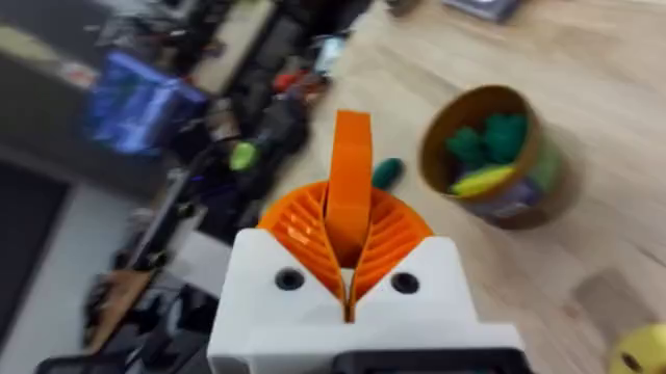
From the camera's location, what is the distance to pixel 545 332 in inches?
14.74

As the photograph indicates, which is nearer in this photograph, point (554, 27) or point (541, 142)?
point (541, 142)

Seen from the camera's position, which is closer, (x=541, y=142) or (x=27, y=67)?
(x=541, y=142)

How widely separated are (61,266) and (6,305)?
0.358m

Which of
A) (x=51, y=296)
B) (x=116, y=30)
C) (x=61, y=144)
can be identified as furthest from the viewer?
(x=61, y=144)

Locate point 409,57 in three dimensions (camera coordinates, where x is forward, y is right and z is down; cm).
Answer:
(79.0, 14.9, -25.7)

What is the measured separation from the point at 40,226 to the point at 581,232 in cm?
299.1

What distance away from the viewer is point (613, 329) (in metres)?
0.336

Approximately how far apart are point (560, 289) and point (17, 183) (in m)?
3.288

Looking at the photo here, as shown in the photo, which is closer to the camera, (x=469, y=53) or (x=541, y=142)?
(x=541, y=142)

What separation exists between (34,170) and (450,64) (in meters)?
3.274

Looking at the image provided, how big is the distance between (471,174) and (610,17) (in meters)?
0.280

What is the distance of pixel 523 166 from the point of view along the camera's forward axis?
0.358 metres

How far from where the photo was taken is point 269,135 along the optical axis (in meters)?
0.984

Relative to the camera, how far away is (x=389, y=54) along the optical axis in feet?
2.809

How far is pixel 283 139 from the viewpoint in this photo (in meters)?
0.936

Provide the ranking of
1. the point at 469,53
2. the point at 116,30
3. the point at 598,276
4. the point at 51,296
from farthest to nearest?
the point at 116,30 → the point at 51,296 → the point at 469,53 → the point at 598,276

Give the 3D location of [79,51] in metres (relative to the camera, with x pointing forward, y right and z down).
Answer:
(2.447, -1.662, -0.837)

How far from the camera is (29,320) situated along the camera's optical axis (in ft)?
6.566

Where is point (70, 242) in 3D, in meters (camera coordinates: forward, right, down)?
(2.470, -1.739, 0.402)

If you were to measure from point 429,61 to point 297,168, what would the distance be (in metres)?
0.390

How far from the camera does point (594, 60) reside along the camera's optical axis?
47.6cm

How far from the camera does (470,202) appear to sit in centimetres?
39.0
